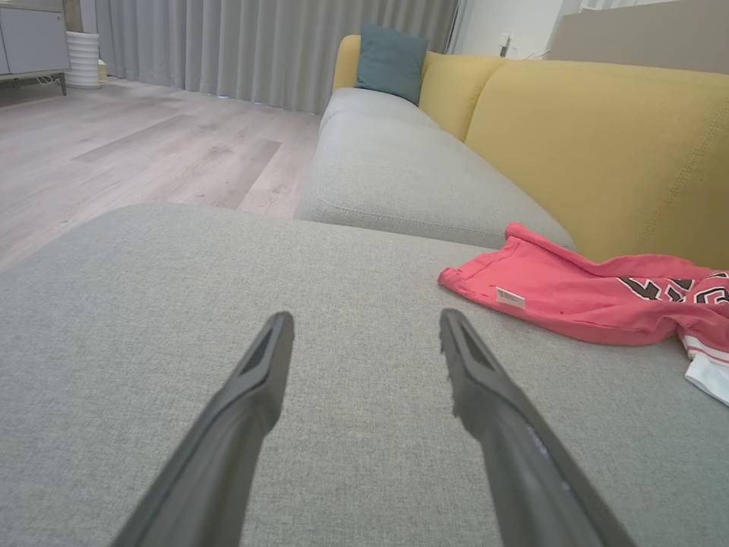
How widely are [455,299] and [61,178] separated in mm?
1591

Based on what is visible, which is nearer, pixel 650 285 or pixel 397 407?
pixel 397 407

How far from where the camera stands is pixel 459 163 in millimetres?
982

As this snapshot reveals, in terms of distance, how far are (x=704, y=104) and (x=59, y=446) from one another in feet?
2.978

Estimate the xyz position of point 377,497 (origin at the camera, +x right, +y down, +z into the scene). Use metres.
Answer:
(0.007, 0.120, 0.192)

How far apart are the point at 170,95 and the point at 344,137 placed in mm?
2754

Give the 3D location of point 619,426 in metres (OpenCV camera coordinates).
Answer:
(0.182, 0.109, 0.256)

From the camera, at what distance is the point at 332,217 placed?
663 millimetres

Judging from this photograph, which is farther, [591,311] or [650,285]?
[650,285]

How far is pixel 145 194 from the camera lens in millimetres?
1340

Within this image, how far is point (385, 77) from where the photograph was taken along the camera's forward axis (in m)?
2.547

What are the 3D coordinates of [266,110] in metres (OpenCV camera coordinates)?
(-0.841, -1.393, 3.219)

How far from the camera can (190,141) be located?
2.033 m

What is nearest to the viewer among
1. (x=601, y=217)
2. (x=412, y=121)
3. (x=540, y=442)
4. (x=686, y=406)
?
(x=540, y=442)

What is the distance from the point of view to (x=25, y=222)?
103.9 centimetres

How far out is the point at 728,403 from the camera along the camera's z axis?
0.290m

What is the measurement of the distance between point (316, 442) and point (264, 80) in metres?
3.808

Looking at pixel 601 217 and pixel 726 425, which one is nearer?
pixel 726 425

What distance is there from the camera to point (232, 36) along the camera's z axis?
3240 millimetres

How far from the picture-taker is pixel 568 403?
0.872ft

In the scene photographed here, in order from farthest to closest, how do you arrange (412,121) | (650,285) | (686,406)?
(412,121) → (650,285) → (686,406)

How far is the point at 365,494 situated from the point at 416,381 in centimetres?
8.8

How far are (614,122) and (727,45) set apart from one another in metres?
0.430
